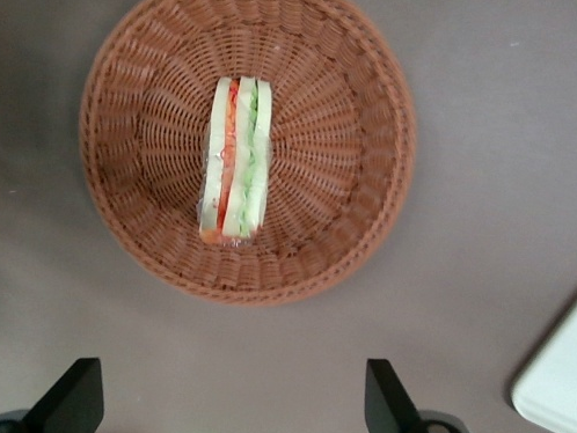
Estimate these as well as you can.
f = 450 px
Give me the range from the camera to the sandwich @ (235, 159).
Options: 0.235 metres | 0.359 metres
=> 0.359 metres
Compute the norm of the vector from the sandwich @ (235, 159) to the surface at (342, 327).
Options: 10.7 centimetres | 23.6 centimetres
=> 23.6 centimetres
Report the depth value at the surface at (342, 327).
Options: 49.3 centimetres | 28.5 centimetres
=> 49.3 centimetres
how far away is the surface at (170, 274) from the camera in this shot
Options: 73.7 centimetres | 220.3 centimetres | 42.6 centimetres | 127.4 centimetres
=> 42.6 centimetres
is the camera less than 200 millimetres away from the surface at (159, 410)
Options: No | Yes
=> No
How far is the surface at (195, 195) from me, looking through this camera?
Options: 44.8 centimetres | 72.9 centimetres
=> 44.8 centimetres
